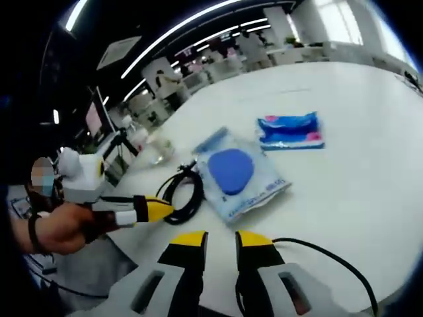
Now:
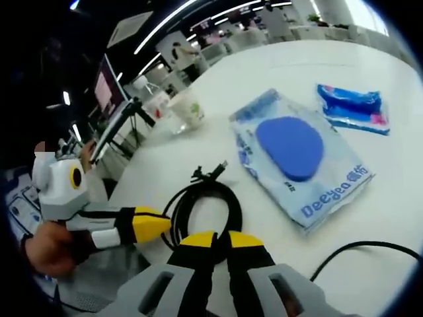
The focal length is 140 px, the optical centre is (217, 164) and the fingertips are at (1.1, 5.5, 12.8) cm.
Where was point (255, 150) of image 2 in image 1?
[205, 175]
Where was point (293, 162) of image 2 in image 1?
[228, 182]
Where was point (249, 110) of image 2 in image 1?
[205, 146]
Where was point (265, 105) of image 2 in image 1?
[217, 140]
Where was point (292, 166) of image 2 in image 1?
[227, 184]
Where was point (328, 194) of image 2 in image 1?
[247, 201]
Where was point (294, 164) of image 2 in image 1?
[228, 183]
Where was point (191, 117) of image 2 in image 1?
[165, 151]
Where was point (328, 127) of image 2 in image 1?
[259, 153]
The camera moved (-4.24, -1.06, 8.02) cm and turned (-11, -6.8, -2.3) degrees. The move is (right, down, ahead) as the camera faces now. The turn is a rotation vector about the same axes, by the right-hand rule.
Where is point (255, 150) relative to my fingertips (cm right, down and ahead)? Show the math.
Same point in image 1: (205, 175)
Lens distortion: small
Corrected for the turn = (205, 175) rotated by (11, 6.8, 2.3) degrees = (222, 148)
Disparity in x = 222 − 255 = -33 px
Pixels from centre = 222 − 217 = 5 px
Depth = (focal length × move right − pixels from centre × move ahead) ÷ disparity = (140 × (-4.24) − 5 × 8.02) ÷ (-33) = (-593.6 − 40.1) ÷ (-33) = -633.7 ÷ (-33) = 19.2 cm
Right of the camera = (x − centre x) × depth ÷ focal length = (255 − 217) × 19.2 ÷ 140 = 5.2 cm
Down from the camera = (y − centre y) × depth ÷ focal length = (150 − 164) × 19.2 ÷ 140 = -1.9 cm
From the fingertips = (right, down, depth) − fingertips = (5.2, -1.9, 19.2) − (1.1, 5.5, 12.8) = (4.1, -7.4, 6.4) cm
Between the fingers? no
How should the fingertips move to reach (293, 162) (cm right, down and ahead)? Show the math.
Same point in image 1: (228, 182)
Lens distortion: too large to triangulate
Depth ≈ 14.0 cm
Right of the camera ≈ 8.5 cm
Down from the camera ≈ -0.2 cm
From the fingertips = (right, down, depth) − fingertips = (8.5, -0.2, 14.0) − (1.1, 5.5, 12.8) = (7.4, -5.7, 1.2) cm
Between the fingers? no
